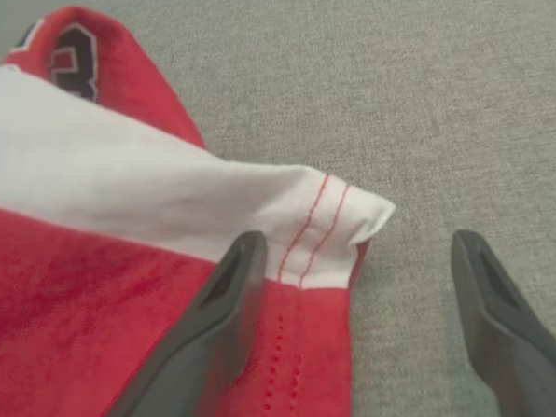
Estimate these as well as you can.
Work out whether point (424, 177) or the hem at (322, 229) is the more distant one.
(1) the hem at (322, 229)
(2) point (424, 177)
(2)
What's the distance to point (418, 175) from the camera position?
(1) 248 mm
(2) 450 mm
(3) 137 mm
(3)
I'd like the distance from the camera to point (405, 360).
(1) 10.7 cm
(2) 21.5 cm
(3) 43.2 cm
(1)
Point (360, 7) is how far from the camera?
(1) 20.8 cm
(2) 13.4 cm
(1)
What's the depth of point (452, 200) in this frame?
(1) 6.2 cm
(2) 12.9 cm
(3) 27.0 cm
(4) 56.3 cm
(2)
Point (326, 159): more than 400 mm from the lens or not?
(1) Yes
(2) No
(2)
